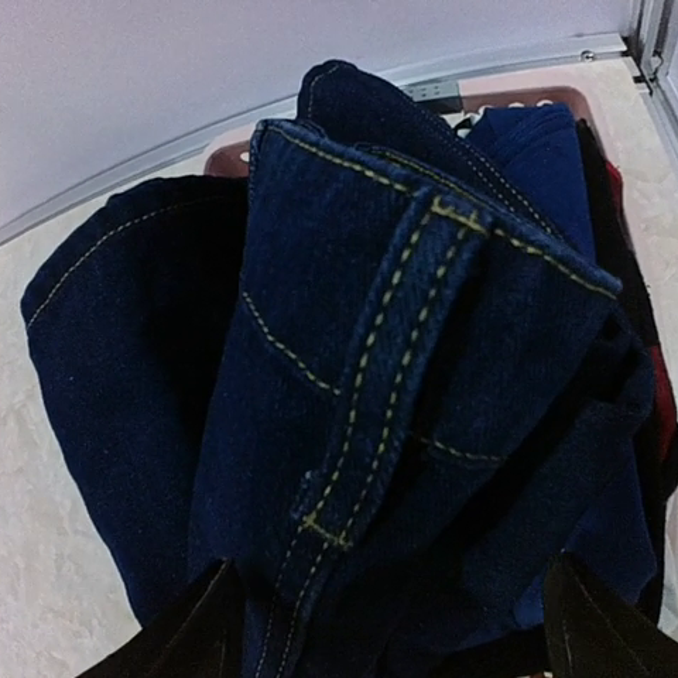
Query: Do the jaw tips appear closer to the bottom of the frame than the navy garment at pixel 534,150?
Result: yes
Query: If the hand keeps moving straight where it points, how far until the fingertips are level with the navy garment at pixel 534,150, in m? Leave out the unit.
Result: 0.115
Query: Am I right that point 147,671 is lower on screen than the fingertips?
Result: yes
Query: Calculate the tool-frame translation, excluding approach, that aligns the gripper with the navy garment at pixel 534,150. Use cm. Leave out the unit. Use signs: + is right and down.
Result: 5.4, -8.1
